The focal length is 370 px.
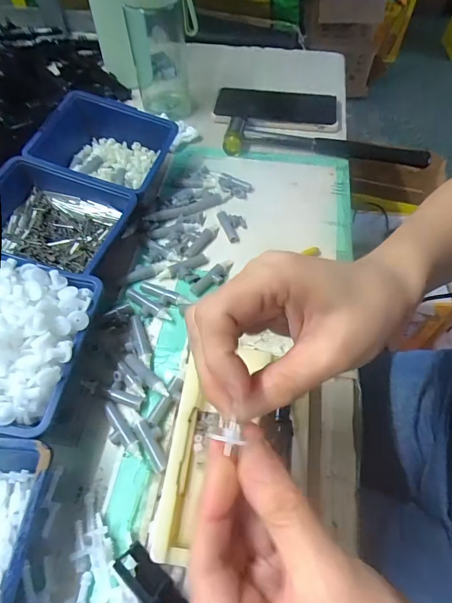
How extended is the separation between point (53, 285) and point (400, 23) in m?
2.371

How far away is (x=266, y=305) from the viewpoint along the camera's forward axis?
15.4 cm

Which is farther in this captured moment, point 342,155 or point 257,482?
point 342,155

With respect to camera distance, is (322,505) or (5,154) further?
(5,154)

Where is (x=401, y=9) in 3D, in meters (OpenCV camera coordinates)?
(0.852, -1.421, 1.784)

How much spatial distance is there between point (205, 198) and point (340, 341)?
278 mm

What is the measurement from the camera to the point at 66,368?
0.241m

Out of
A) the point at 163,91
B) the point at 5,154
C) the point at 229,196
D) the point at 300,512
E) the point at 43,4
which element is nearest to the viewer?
the point at 300,512

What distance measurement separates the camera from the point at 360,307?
0.159m

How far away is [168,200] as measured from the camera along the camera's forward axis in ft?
1.265

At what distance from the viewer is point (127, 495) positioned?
9.54 inches

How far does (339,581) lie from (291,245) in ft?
0.955

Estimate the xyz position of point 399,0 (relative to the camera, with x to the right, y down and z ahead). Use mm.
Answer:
(811, -1402, 1707)

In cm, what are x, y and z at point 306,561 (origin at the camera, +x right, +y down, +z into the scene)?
(2.8, 9.2, 12.9)

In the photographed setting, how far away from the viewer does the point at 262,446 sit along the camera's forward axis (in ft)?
0.507

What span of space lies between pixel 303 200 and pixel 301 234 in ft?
0.173

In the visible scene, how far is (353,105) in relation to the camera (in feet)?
5.479

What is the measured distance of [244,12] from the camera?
2.209 feet

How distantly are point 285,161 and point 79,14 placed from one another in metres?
0.451

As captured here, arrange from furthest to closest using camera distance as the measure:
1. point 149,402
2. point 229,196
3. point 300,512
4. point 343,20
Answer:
point 343,20
point 229,196
point 149,402
point 300,512

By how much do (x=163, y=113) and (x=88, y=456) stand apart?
40.2 cm

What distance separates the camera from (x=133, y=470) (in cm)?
25.0
